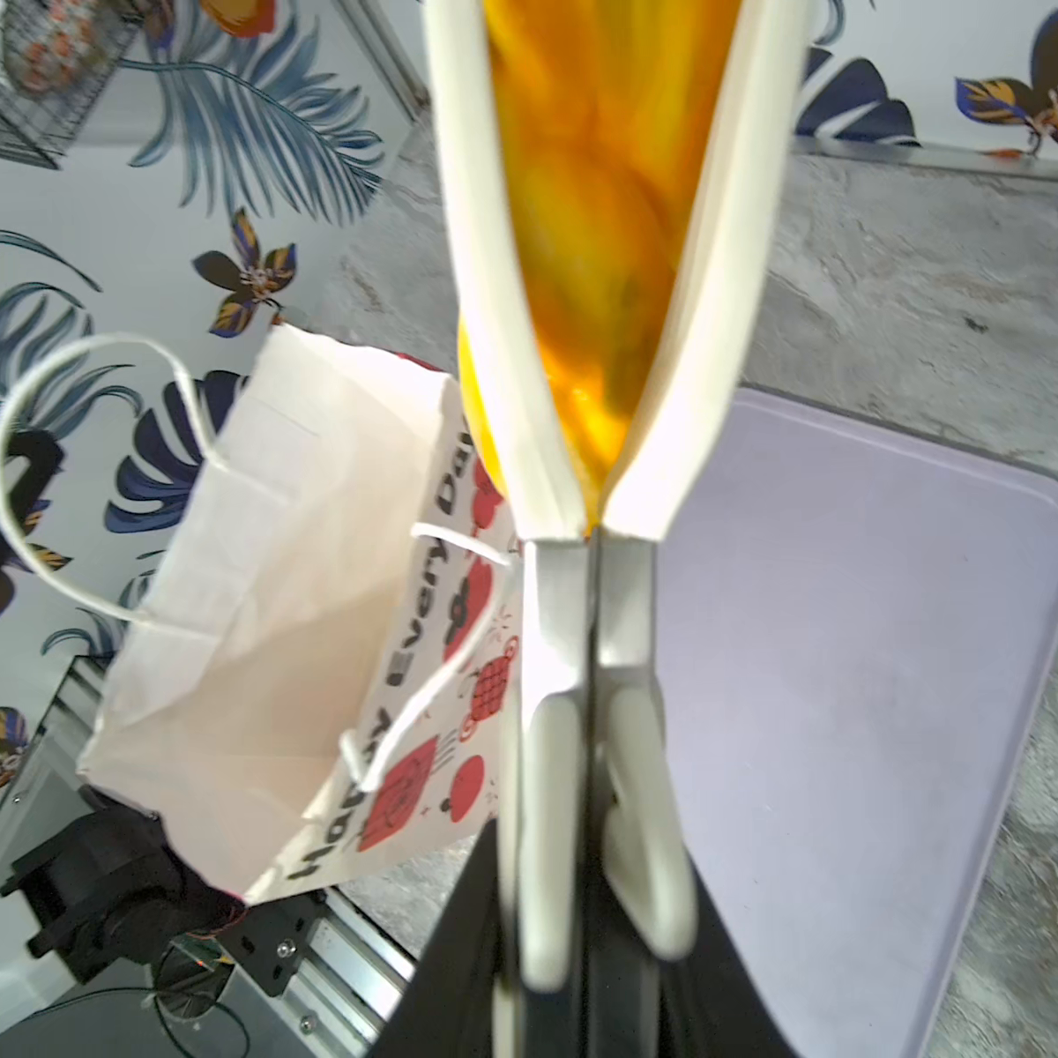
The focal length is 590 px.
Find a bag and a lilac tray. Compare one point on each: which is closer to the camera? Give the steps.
Bag: pixel (314, 622), depth ≈ 36.5 cm
Lilac tray: pixel (872, 563), depth ≈ 42.2 cm
Depths: 36.5 < 42.2
Closer: bag
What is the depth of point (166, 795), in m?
0.255
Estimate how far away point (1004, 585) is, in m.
0.392
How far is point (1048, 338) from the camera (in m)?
0.432
